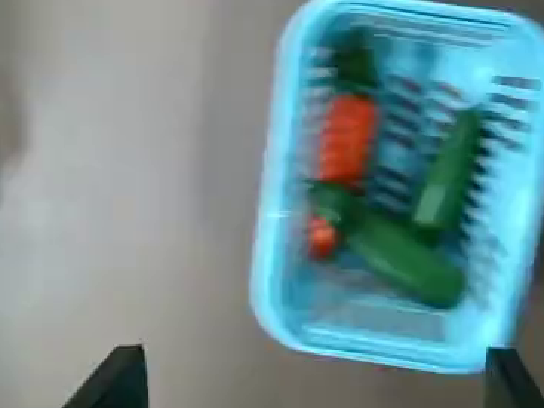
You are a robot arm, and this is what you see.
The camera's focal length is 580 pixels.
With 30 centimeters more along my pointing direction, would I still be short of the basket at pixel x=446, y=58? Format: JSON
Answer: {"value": true}
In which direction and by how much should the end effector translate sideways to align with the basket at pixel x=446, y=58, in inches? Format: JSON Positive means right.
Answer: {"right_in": 3.9}
